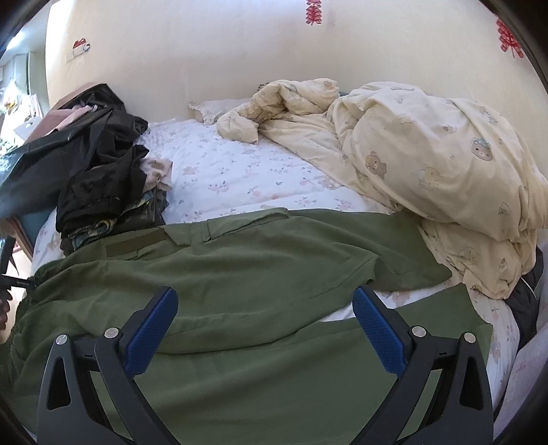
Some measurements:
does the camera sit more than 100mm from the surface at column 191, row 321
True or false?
true
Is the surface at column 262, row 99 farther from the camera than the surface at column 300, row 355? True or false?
true
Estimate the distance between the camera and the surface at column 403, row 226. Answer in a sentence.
The z-distance from the camera to the surface at column 403, row 226 is 432mm.
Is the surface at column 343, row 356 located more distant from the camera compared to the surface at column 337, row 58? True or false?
false
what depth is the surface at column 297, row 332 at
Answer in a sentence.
The distance from the camera to the surface at column 297, row 332 comes out to 263mm.
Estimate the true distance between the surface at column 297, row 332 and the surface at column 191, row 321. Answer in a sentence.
The estimated distance from the surface at column 191, row 321 to the surface at column 297, row 332 is 150mm.
